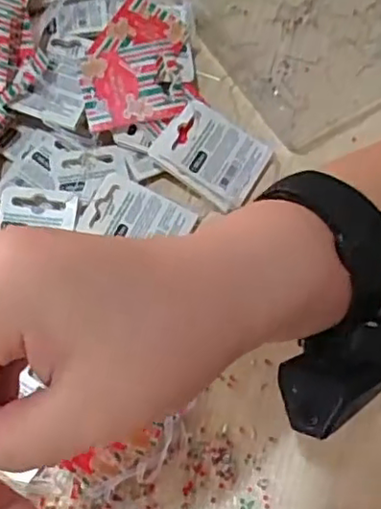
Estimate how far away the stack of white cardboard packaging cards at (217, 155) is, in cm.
37.5
